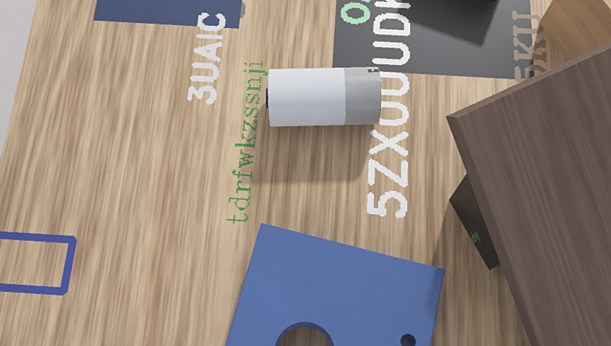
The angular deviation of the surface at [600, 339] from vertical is 62°.
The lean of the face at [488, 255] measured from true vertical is 0°.
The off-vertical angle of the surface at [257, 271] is 90°.
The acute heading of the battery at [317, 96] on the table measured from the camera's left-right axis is 1°.
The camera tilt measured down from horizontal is 71°.
